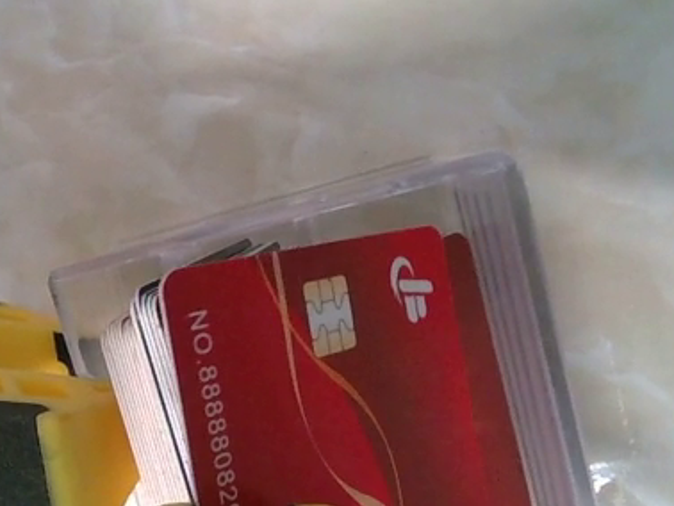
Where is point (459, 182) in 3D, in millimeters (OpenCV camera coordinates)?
(26, -15, 157)

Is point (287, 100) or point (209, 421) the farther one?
point (287, 100)

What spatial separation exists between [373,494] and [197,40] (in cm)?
12.0

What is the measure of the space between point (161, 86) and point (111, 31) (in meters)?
0.021

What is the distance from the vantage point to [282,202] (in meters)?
0.173

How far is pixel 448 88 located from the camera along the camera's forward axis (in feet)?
0.513

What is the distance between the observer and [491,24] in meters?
0.152

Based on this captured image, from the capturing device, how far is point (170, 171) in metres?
0.182

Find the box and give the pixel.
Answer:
(512, 250)

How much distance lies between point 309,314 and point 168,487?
1.77 inches

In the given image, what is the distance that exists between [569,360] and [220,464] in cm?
9.3

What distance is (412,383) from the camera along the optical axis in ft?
0.354

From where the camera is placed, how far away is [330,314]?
10.2 centimetres

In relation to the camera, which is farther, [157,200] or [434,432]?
[157,200]

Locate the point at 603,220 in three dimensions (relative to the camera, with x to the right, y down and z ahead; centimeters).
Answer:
(5.4, -0.7, 15.1)

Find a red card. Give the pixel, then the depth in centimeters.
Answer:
(336,375), 10.1 centimeters

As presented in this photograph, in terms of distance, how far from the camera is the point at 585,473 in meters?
0.162

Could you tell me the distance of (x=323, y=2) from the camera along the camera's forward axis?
16.2 centimetres

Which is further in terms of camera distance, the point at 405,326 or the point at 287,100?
the point at 287,100
